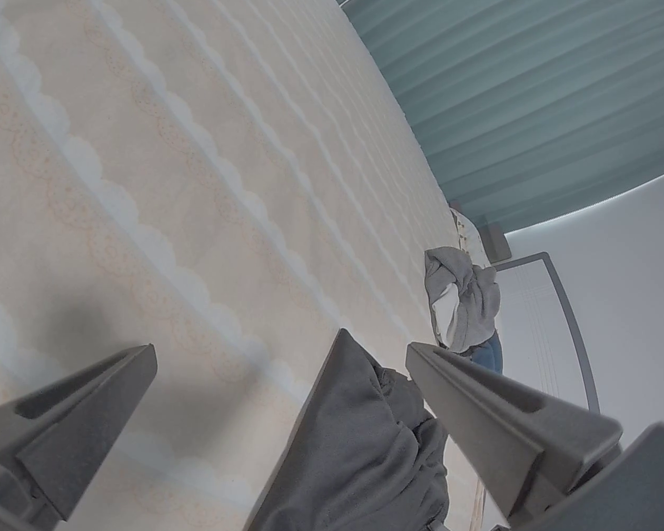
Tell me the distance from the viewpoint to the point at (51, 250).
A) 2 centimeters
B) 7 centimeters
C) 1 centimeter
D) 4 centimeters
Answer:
B
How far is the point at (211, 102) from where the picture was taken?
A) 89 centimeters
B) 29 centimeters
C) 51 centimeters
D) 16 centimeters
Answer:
D
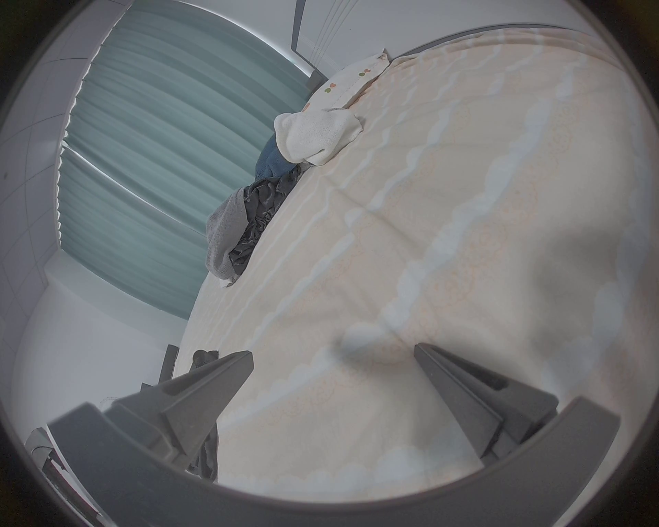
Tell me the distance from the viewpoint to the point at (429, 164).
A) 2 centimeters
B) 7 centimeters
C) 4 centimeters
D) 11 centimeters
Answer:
D
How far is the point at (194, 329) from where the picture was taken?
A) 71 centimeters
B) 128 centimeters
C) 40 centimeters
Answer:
A
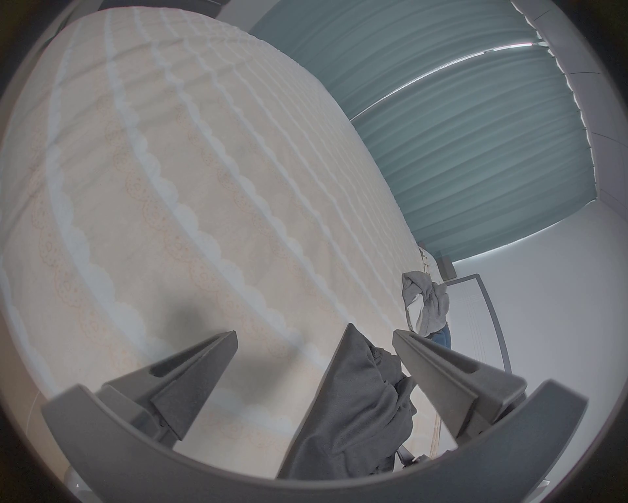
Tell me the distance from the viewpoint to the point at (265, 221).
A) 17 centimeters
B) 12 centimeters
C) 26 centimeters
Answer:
A
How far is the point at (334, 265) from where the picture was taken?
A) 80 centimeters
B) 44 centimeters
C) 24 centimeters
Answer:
C
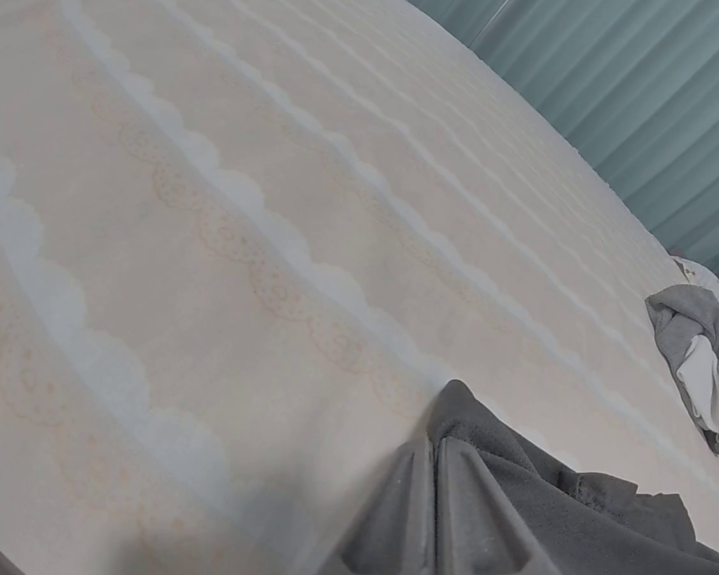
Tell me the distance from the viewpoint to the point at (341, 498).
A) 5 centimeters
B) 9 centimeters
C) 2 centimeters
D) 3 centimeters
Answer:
B
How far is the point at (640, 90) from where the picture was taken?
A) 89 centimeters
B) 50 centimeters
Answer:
A
